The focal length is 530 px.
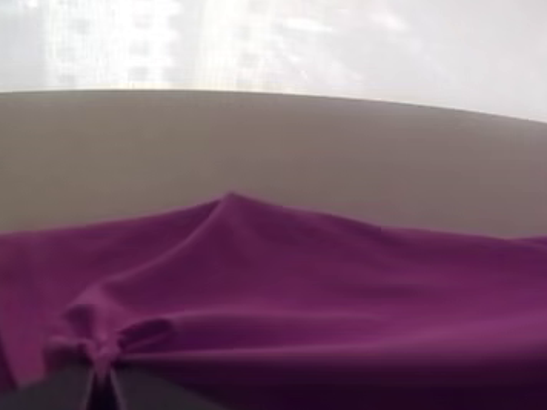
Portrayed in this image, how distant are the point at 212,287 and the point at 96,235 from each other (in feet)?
0.180

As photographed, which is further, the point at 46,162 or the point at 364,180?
the point at 364,180

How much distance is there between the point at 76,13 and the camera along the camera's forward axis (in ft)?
1.547

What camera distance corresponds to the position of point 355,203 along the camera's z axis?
29.2 centimetres

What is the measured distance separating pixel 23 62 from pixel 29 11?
56mm

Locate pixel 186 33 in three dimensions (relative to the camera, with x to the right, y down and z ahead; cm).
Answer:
(-8.2, -17.9, 52.7)

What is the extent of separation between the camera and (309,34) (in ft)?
1.883

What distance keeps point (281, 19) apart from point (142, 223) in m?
0.391

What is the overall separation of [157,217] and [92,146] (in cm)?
7.4

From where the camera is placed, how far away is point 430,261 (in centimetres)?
26.7

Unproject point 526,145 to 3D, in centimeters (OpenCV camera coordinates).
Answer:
(22.9, -5.3, 43.2)

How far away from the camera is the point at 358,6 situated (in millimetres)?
572

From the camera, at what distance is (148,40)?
518 millimetres

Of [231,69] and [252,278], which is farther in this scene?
[231,69]

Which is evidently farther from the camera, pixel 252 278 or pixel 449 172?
pixel 449 172

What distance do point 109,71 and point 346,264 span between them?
0.378 meters

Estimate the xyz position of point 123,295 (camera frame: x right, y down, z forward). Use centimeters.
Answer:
(-5.8, 3.5, 19.8)

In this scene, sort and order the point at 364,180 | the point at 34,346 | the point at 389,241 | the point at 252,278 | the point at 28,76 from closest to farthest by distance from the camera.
the point at 34,346 < the point at 252,278 < the point at 389,241 < the point at 364,180 < the point at 28,76

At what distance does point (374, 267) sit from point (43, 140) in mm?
187

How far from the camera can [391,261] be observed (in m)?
0.258

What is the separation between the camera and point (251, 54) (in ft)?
1.854

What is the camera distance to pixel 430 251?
272 millimetres

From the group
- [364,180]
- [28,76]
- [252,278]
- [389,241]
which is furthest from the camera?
[28,76]
